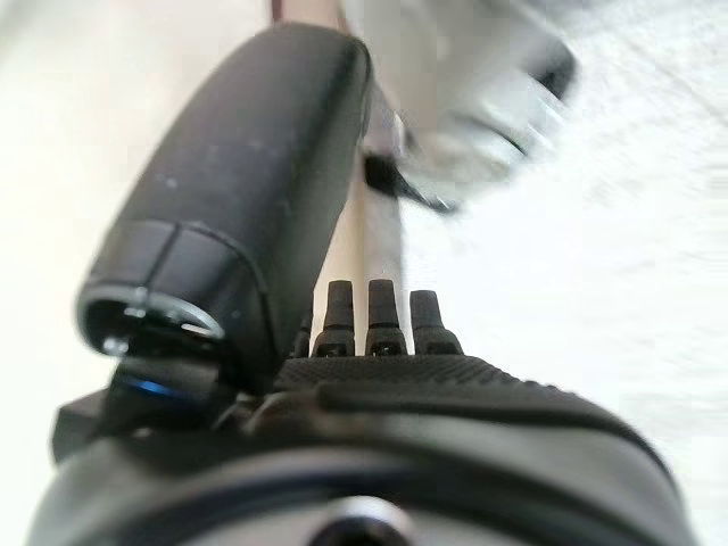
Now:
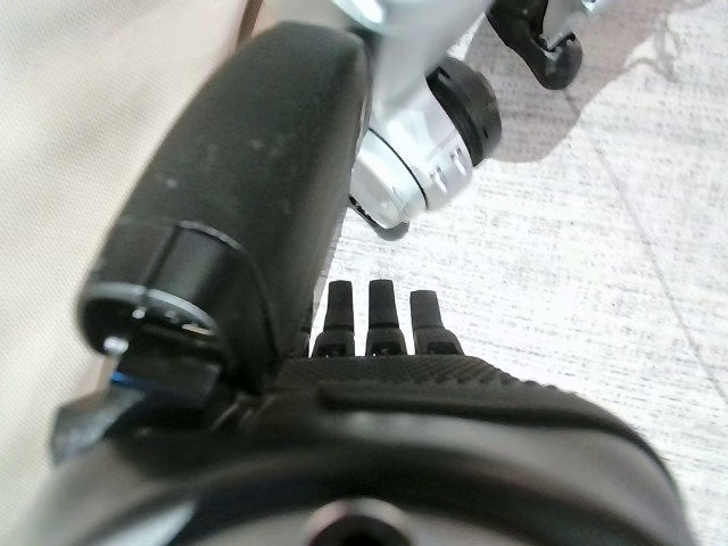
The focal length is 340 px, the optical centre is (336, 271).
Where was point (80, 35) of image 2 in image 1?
[135, 137]
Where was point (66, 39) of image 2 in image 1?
[126, 144]
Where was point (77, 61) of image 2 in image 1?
[141, 159]
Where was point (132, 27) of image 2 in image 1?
[170, 113]
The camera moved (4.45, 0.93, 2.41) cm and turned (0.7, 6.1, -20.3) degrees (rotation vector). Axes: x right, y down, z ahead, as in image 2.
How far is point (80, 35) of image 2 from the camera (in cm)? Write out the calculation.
Match in image 1: (135, 137)
Lens distortion: small
Without the rotation = (135, 137) rotated by (-0.7, -6.1, 20.3) degrees = (149, 62)
Parallax in x = 149 − 80 = 69 px
Pixels from centre = 149 − 336 = -187 px
Depth = (focal length × move right − pixels from centre × move ahead) ÷ parallax = (340 × 4.45 − (-187) × 2.41) ÷ 69 = (1513 − (-450.67)) ÷ 69 = 1963.67 ÷ 69 = 28.5 cm
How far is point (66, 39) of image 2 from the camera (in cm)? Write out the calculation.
Match in image 1: (126, 144)
Lens distortion: small
Without the rotation = (126, 144) rotated by (-0.7, -6.1, 20.3) degrees = (137, 65)
Parallax in x = 137 − 66 = 71 px
Pixels from centre = 137 − 336 = -199 px
Depth = (focal length × move right − pixels from centre × move ahead) ÷ parallax = (340 × 4.45 − (-199) × 2.41) ÷ 71 = (1513 − (-479.59)) ÷ 71 = 1992.59 ÷ 71 = 28.1 cm
